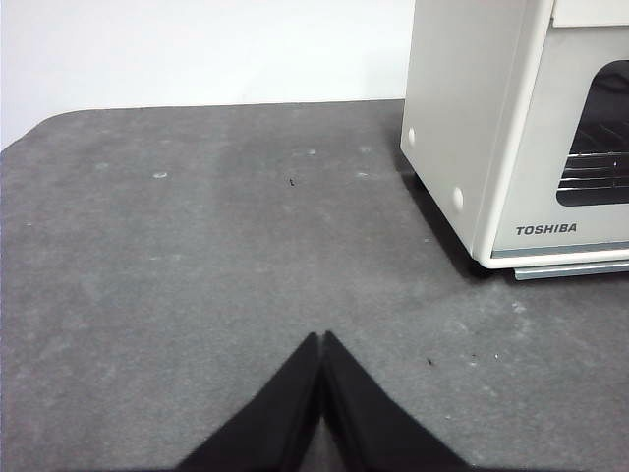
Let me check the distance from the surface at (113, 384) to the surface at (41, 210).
252 millimeters.
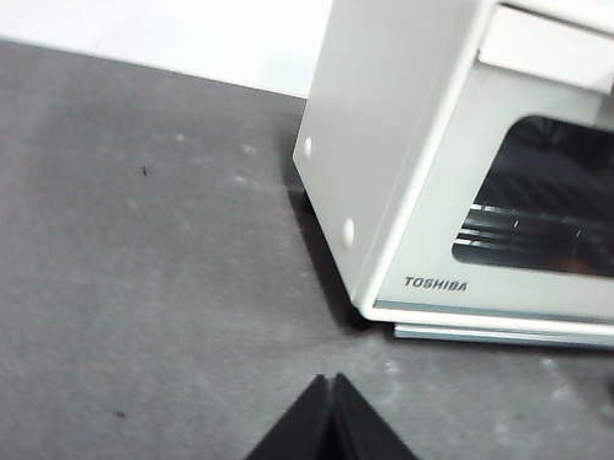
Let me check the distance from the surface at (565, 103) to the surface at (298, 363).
192 millimeters.
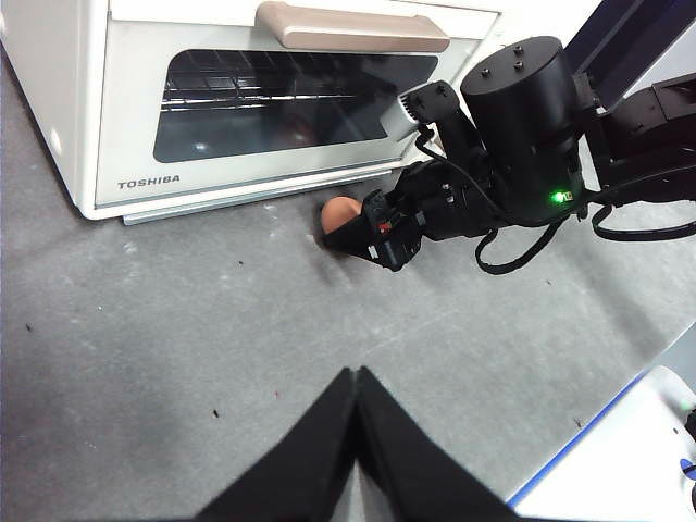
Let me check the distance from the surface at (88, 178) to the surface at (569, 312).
475 millimeters.
